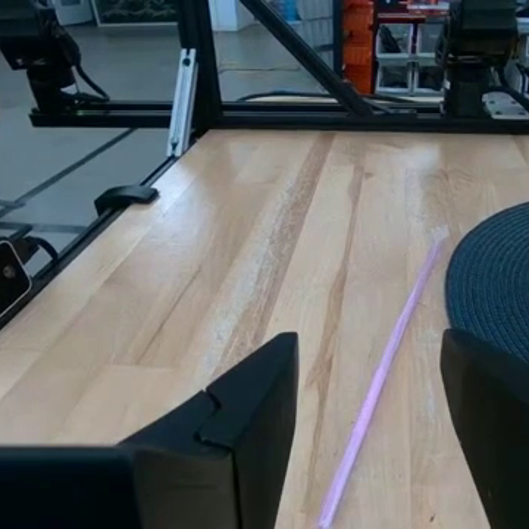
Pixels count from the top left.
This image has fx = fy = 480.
<question>From the hand camera, give the thin pink straw at <360, 426>'s vertical offset from the gripper centerline. [centimeters]</question>
<answer>11.4cm down</answer>
<question>If the hand keeps moving straight where it points, how far until the fingertips are level with the thin pink straw at <360, 426>? [centimeters]</question>
<answer>11.2cm</answer>
